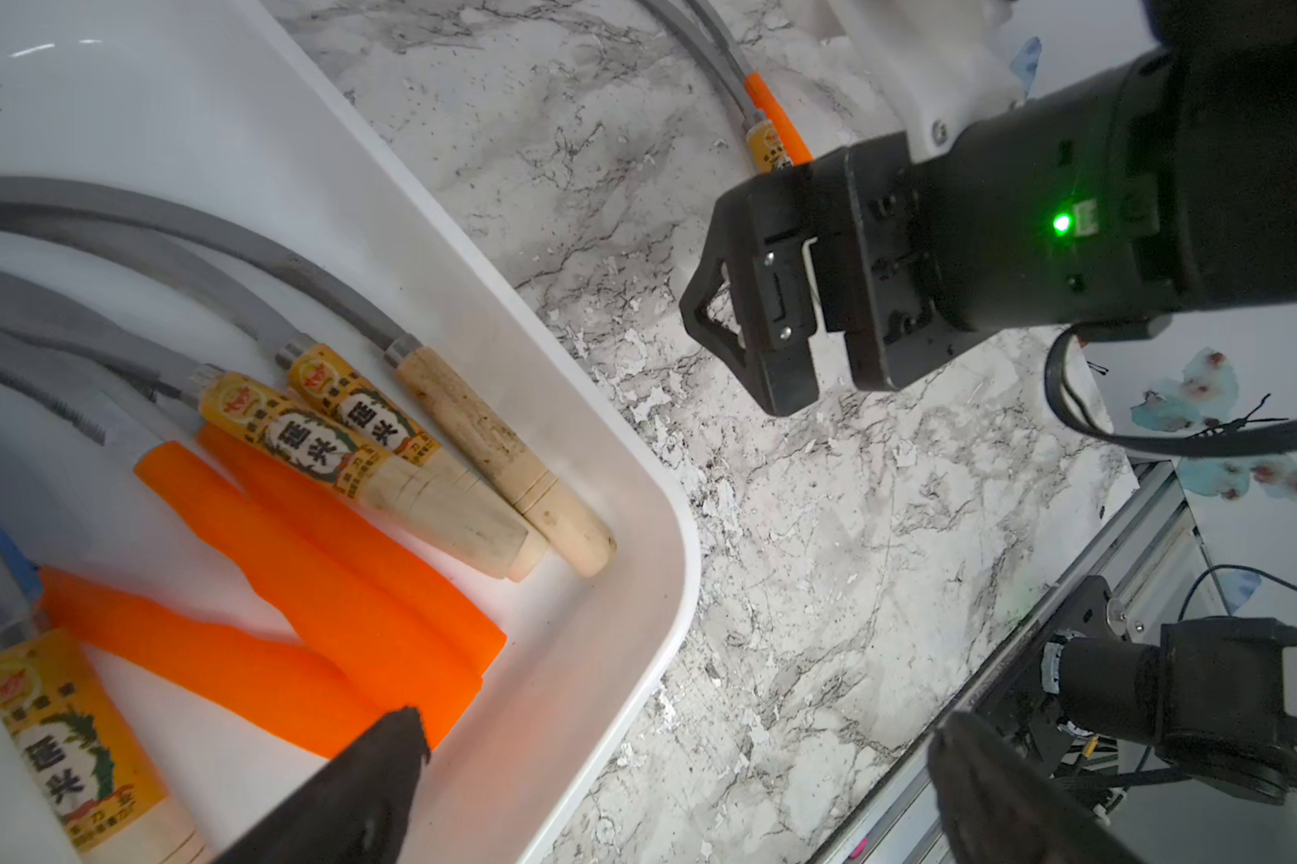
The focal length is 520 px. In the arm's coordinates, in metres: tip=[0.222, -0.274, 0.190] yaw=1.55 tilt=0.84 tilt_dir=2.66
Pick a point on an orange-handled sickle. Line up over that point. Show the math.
Orange-handled sickle: at (276, 485)
Where the gripper would land: (506, 644)
Gap right in the picture ~ -0.094 m
Gap up in the picture ~ 0.060 m
Picture right, in the arm's axes = (cos(yaw), sin(yaw)) = (cos(1.55), sin(1.55)) = (0.021, 1.000)
Picture up, in the arm's axes = (-sin(yaw), cos(yaw)) = (-1.000, 0.021)
Move = gap right * picture right + gap up * picture up = -0.094 * (0.021, 1.000) + 0.060 * (-1.000, 0.021) = (-0.062, -0.093) m
Target = tip + move = (0.222, -0.274) + (-0.062, -0.093) = (0.160, -0.367) m
Length of the move = sqrt((-0.062)**2 + (-0.093)**2) = 0.112 m
Lined up before moving (within 0.02 m)? 0.112 >= 0.02, so no
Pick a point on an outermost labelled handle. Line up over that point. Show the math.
Outermost labelled handle: at (530, 485)
Where the gripper would land: (506, 644)
Gap right in the picture ~ 0.004 m
Gap up in the picture ~ 0.067 m
Picture right, in the arm's axes = (cos(yaw), sin(yaw)) = (cos(1.55), sin(1.55)) = (0.021, 1.000)
Picture up, in the arm's axes = (-sin(yaw), cos(yaw)) = (-1.000, 0.021)
Move = gap right * picture right + gap up * picture up = 0.004 * (0.021, 1.000) + 0.067 * (-1.000, 0.021) = (-0.067, 0.005) m
Target = tip + move = (0.222, -0.274) + (-0.067, 0.005) = (0.155, -0.269) m
Length of the move = sqrt((-0.067)**2 + 0.005**2) = 0.067 m
Lined up before moving (within 0.02 m)? 0.067 >= 0.02, so no
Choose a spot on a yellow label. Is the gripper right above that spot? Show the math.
Yellow label: at (344, 396)
Where the gripper would land: (506, 644)
Gap right in the picture ~ -0.076 m
Gap up in the picture ~ 0.096 m
Picture right, in the arm's axes = (cos(yaw), sin(yaw)) = (cos(1.55), sin(1.55)) = (0.021, 1.000)
Picture up, in the arm's axes = (-sin(yaw), cos(yaw)) = (-1.000, 0.021)
Move = gap right * picture right + gap up * picture up = -0.076 * (0.021, 1.000) + 0.096 * (-1.000, 0.021) = (-0.098, -0.074) m
Target = tip + move = (0.222, -0.274) + (-0.098, -0.074) = (0.124, -0.348) m
Length of the move = sqrt((-0.098)**2 + (-0.074)**2) = 0.123 m
Lined up (within 0.02 m)? 0.123 >= 0.02, so no
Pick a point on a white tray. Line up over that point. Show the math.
White tray: at (127, 76)
Where the gripper would land: (506, 644)
Gap right in the picture ~ -0.174 m
Gap up in the picture ~ 0.221 m
Picture right, in the arm's axes = (cos(yaw), sin(yaw)) = (cos(1.55), sin(1.55)) = (0.021, 1.000)
Picture up, in the arm's axes = (-sin(yaw), cos(yaw)) = (-1.000, 0.021)
Move = gap right * picture right + gap up * picture up = -0.174 * (0.021, 1.000) + 0.221 * (-1.000, 0.021) = (-0.225, -0.169) m
Target = tip + move = (0.222, -0.274) + (-0.225, -0.169) = (-0.003, -0.443) m
Length of the move = sqrt((-0.225)**2 + (-0.169)**2) = 0.281 m
Lined up before moving (within 0.02 m)? 0.281 >= 0.02, so no
